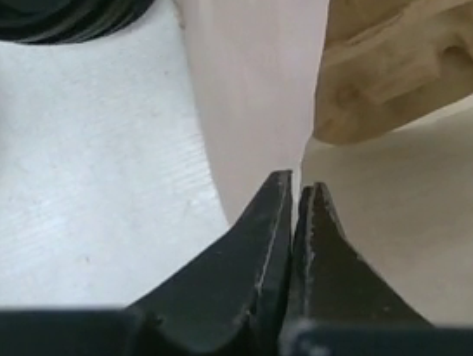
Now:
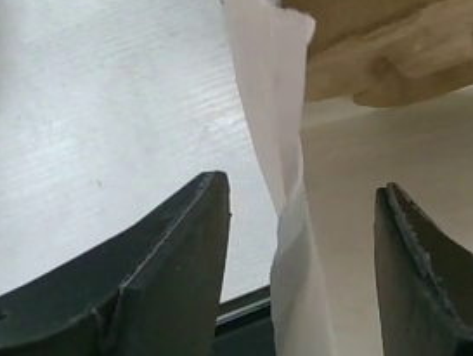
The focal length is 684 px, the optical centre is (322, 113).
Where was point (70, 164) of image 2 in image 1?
[59, 241]
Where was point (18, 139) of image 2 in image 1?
[8, 220]
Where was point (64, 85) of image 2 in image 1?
[53, 167]
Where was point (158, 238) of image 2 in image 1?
on the gripper
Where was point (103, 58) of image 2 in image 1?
[89, 139]
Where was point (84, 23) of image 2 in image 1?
[71, 107]
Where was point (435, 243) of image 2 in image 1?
on the gripper
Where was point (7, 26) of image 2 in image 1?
out of view
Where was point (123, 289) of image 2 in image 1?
on the gripper
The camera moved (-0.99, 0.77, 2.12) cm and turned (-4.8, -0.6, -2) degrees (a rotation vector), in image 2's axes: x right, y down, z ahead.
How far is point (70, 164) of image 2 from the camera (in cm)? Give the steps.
Match in image 1: (59, 241)
Lens distortion: small
With the camera's turn undone = (59, 241) rotated by (4.8, 0.6, 2) degrees = (67, 173)
Shift in y = 173 - 164 = 9 px, too small to triangulate
Depth ~ 37.6 cm
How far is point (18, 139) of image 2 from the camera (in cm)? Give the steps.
Match in image 1: (8, 220)
Lens distortion: small
With the camera's turn undone = (8, 220) rotated by (4.8, 0.6, 2) degrees = (17, 151)
Shift in y = 151 - 139 = 12 px
Pixels from centre = 151 - 113 = 38 px
Depth = (focal length * move down - pixels from centre * move ahead) / shift = (684 * 0.77 - 38 * 2.12) / 12 = (526.68 - 80.56) / 12 = 446.12 / 12 = 37.2 cm
